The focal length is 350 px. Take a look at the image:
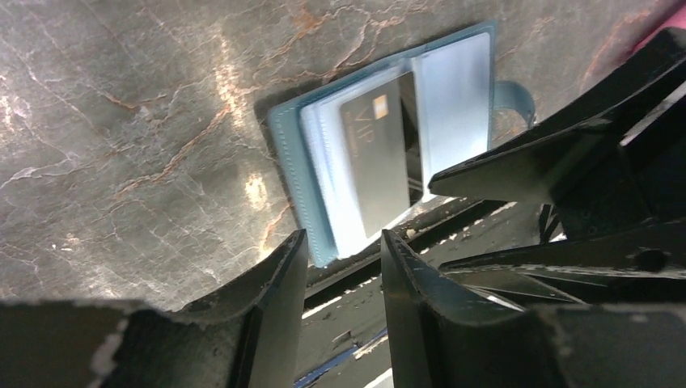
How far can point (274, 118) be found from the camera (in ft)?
0.540

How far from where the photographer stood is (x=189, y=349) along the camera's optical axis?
0.147 ft

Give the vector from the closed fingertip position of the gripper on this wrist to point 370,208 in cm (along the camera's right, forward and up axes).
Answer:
(1.4, 5.3, 1.1)

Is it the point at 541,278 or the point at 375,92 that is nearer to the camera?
the point at 541,278

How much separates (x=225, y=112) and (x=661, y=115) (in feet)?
0.639

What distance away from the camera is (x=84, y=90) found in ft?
0.399

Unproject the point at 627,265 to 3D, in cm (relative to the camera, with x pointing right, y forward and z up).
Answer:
(9.9, 12.3, -2.5)

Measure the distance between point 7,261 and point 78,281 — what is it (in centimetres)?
2.4

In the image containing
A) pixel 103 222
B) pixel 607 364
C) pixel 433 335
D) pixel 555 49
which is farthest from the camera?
pixel 555 49

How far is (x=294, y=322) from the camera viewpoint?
0.352ft

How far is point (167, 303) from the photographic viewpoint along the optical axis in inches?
6.73

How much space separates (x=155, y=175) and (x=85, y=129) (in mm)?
29

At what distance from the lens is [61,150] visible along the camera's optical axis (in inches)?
4.89

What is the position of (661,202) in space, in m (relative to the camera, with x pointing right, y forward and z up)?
(0.132, 0.146, -0.003)

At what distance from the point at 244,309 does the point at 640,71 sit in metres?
0.179

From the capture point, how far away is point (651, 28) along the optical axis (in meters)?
0.363

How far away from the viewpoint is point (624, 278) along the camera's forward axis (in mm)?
144

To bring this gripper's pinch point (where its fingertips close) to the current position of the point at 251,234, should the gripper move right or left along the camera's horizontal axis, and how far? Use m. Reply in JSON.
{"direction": "left", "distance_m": 0.048}

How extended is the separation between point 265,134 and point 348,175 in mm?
46

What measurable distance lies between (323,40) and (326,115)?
36mm

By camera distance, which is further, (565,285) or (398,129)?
(398,129)

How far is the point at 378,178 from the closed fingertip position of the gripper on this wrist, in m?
0.060

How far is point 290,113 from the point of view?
0.542 ft

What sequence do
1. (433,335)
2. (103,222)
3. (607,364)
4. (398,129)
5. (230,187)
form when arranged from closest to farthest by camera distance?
(607,364)
(433,335)
(103,222)
(230,187)
(398,129)

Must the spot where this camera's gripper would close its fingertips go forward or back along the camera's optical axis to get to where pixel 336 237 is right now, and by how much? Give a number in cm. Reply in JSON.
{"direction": "forward", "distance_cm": 5.2}

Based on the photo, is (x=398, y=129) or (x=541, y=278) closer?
(x=541, y=278)

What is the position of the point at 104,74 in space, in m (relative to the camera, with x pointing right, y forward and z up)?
(-0.086, 0.123, 0.043)
